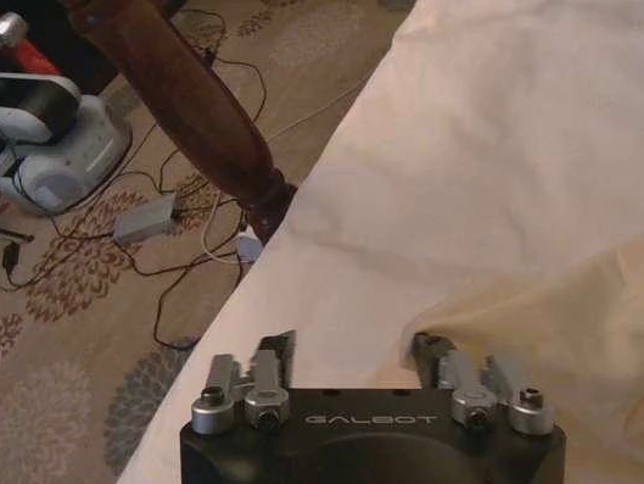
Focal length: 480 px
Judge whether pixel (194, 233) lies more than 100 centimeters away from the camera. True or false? true
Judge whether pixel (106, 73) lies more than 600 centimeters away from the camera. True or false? false
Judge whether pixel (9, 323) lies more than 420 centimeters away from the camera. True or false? false
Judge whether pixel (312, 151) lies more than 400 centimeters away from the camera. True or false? false
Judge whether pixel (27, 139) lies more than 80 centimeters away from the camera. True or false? true
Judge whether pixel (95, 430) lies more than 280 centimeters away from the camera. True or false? false
